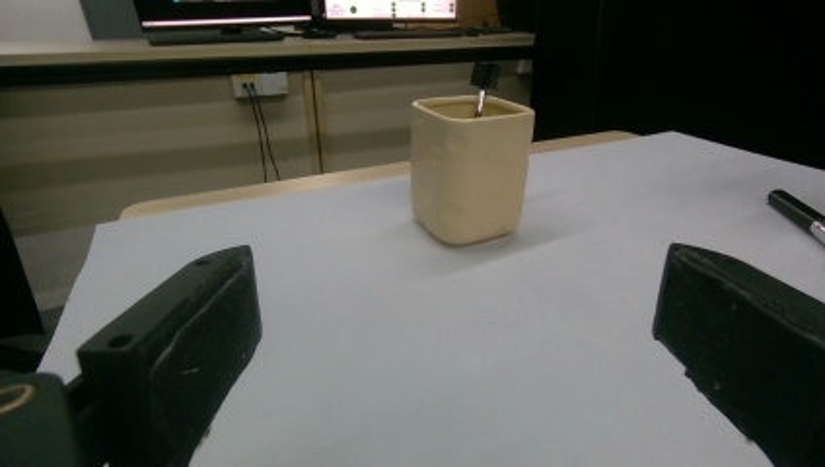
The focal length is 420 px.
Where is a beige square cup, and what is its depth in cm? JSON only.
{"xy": [471, 150], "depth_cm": 31.2}
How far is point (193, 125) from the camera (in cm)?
132.7
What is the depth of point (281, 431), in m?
0.20
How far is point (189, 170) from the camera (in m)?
1.38
